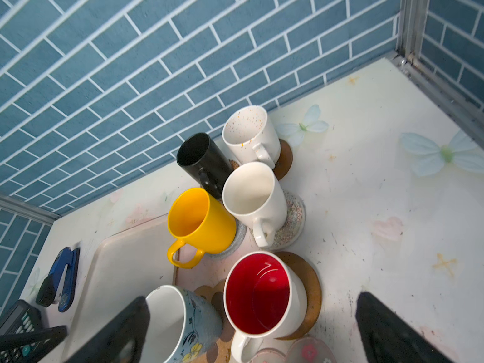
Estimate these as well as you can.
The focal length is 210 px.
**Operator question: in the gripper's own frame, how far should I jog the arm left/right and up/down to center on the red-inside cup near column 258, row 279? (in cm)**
It's 1.5 cm right and 17.5 cm down in the gripper's frame.

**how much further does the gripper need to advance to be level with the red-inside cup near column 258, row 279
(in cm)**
About 16.2 cm along the axis.

